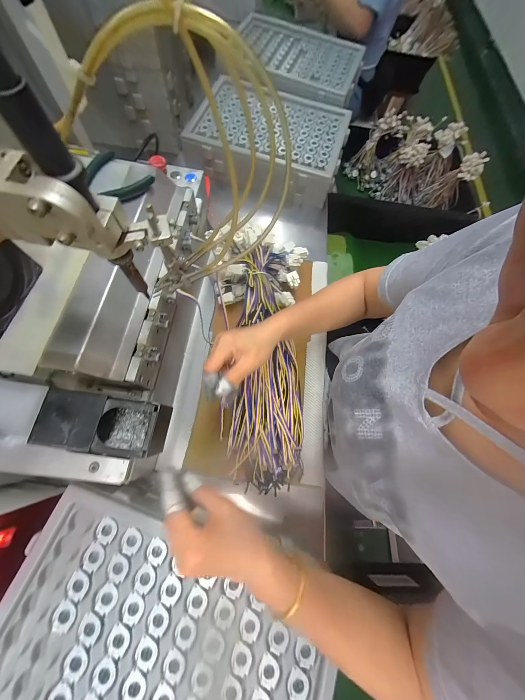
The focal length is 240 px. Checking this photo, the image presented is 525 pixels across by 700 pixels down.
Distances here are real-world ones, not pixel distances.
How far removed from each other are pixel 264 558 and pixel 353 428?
6.00 inches

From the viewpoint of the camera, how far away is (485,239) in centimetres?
20.9

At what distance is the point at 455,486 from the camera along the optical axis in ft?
0.62

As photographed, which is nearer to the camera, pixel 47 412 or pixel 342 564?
pixel 47 412

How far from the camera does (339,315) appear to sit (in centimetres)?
38.6

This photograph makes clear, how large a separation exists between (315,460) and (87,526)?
34.1 cm

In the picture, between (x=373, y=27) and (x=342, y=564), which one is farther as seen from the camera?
(x=373, y=27)

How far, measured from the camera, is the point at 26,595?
29.9 centimetres

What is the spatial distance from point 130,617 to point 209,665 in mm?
107

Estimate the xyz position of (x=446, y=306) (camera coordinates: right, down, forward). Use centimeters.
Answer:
(16.4, -4.0, 21.9)

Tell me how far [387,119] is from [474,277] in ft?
4.03

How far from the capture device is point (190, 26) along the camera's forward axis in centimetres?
12.1

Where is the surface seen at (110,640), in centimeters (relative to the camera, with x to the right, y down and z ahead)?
(-18.0, 34.2, 29.5)

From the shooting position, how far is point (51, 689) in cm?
27.9

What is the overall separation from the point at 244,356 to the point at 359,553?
2.194 feet

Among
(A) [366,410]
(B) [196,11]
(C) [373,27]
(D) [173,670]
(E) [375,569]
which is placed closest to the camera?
(B) [196,11]

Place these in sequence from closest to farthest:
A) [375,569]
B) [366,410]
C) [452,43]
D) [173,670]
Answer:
[366,410] < [173,670] < [375,569] < [452,43]

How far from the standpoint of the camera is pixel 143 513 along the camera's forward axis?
330 mm

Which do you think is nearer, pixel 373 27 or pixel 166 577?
pixel 166 577

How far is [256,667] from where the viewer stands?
0.978 feet

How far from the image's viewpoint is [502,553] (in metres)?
0.16

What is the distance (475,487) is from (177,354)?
41.3 cm

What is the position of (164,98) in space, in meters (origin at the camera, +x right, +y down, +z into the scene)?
(-0.233, -0.600, 0.565)
